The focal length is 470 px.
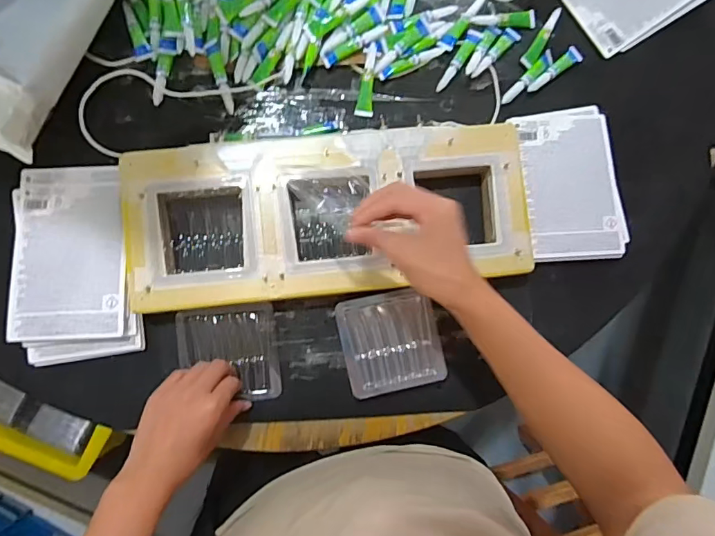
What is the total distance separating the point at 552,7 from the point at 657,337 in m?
1.07

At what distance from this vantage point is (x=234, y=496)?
19.78 inches

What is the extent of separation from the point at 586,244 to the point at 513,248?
0.10 meters

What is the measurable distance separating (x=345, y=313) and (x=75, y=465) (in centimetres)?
47.4

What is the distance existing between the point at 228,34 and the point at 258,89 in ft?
0.22

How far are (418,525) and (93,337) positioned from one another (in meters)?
0.37

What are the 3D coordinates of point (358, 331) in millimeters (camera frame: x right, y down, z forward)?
(1, 69, 511)

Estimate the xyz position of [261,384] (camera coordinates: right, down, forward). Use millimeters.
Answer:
(-105, 127, 513)

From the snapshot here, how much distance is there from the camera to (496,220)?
51.6 cm

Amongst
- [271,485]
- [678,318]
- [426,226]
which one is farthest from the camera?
[678,318]

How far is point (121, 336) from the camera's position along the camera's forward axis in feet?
1.60

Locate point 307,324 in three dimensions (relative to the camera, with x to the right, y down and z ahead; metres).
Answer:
(-0.056, 0.063, 0.529)

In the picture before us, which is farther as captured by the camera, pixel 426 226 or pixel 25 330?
pixel 25 330

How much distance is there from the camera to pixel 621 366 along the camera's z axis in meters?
1.38

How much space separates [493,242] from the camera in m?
0.52

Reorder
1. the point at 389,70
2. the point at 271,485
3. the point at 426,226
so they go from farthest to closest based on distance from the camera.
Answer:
the point at 389,70
the point at 271,485
the point at 426,226

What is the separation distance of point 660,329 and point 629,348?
0.318 feet

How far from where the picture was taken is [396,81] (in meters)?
0.56

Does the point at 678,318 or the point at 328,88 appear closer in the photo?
the point at 328,88

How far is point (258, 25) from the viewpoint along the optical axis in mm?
522

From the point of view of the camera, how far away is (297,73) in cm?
54.0

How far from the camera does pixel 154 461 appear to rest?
0.40 meters

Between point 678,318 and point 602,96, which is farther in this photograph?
point 678,318
